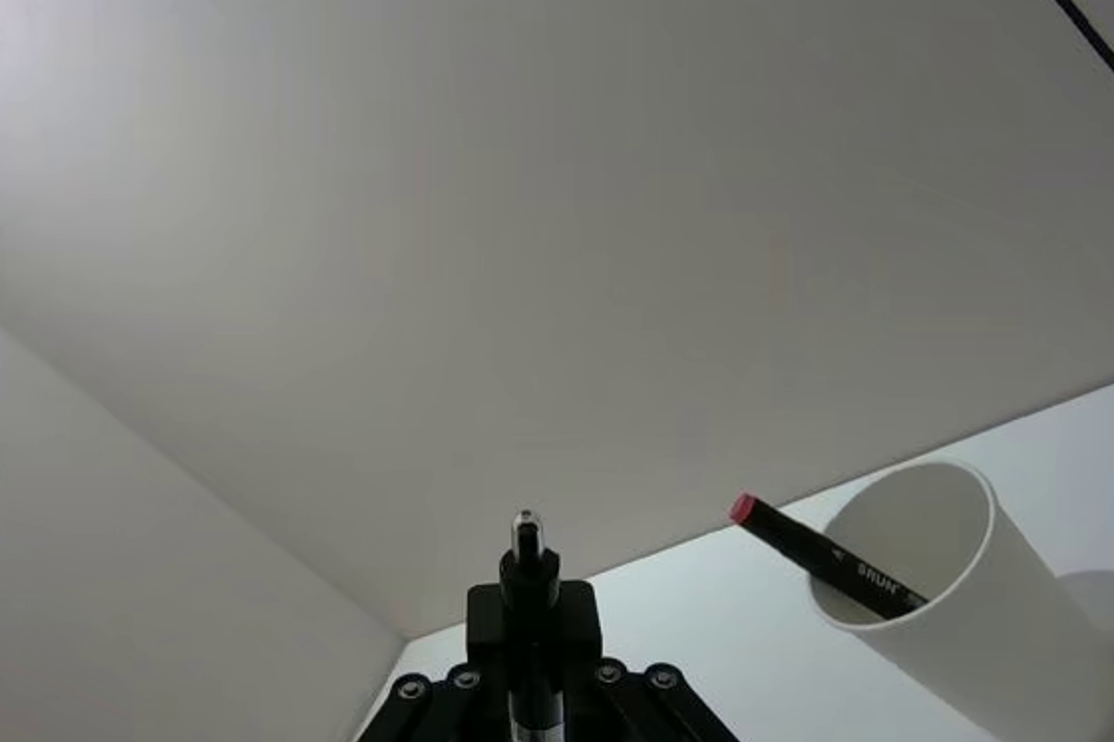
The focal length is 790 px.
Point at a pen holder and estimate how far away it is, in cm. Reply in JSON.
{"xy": [963, 611], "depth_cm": 29.2}
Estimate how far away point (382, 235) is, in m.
0.598
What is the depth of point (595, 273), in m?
0.544
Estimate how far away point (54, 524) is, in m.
0.861
